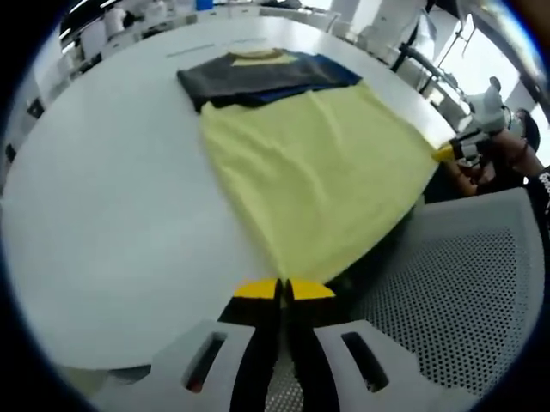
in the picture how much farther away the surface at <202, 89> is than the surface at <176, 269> 9 centimeters
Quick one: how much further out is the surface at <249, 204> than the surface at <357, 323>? 10 centimeters
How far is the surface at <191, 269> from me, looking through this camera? 12 centimeters
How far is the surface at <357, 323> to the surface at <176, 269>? 13 centimeters
